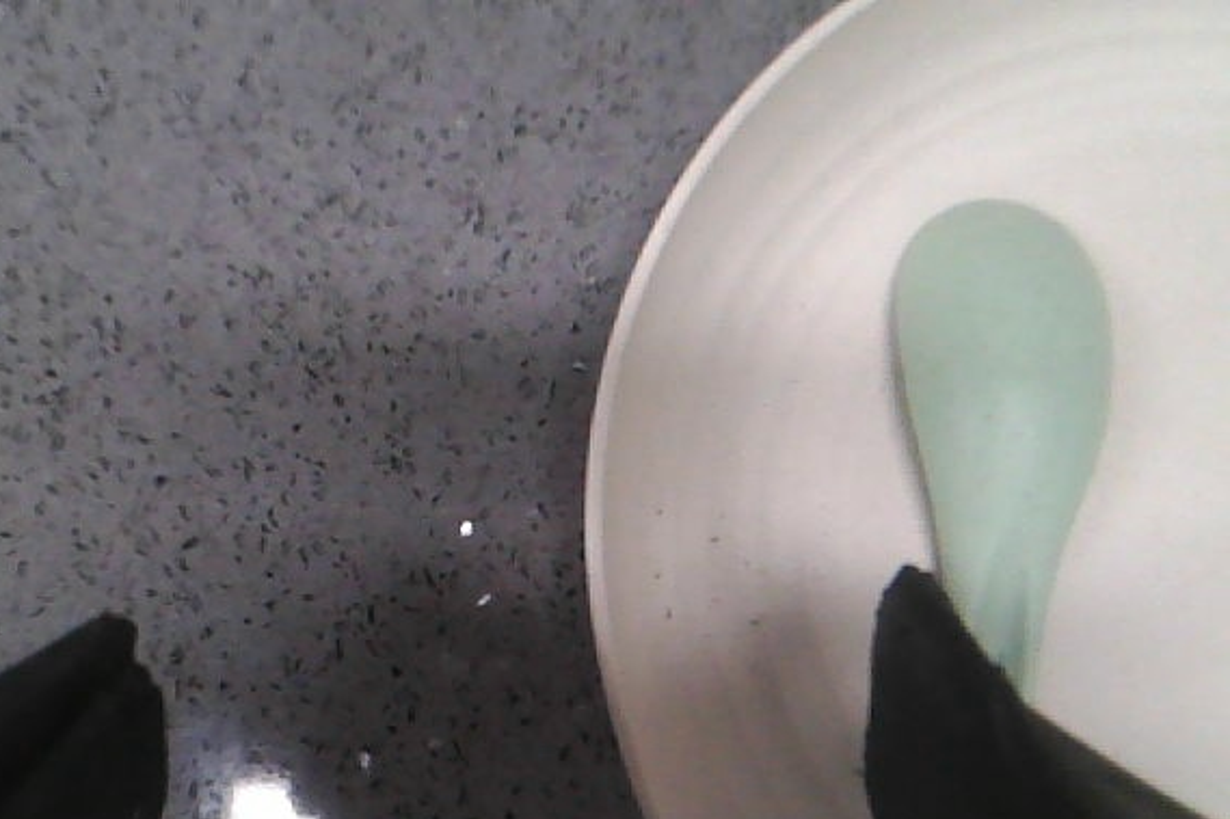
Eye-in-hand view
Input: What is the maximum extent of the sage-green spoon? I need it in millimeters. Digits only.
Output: 77
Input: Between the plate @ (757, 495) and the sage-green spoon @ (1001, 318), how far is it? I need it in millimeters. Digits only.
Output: 52
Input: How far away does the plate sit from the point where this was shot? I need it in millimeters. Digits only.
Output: 194
